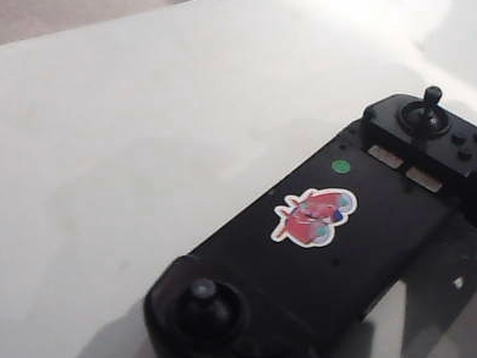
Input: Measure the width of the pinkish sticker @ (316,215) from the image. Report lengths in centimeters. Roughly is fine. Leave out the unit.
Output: 4
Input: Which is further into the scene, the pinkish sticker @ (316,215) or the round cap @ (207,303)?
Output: pinkish sticker
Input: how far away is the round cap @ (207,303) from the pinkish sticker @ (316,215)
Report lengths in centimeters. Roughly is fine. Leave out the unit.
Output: 8
